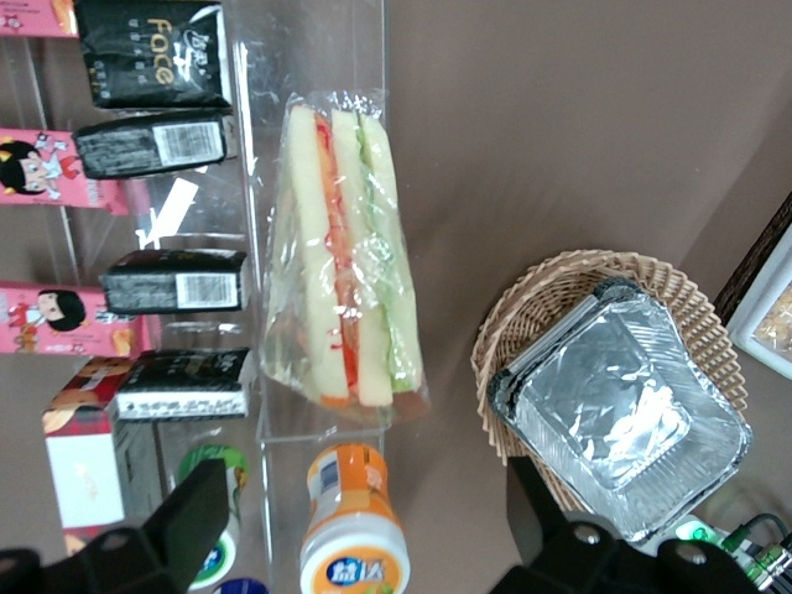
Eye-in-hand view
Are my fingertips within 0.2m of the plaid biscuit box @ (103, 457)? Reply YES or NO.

NO

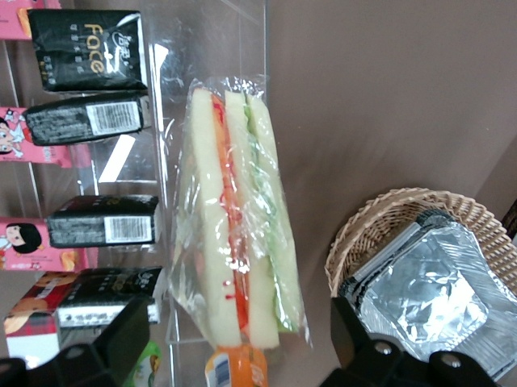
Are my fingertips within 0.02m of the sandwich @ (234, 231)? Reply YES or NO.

NO

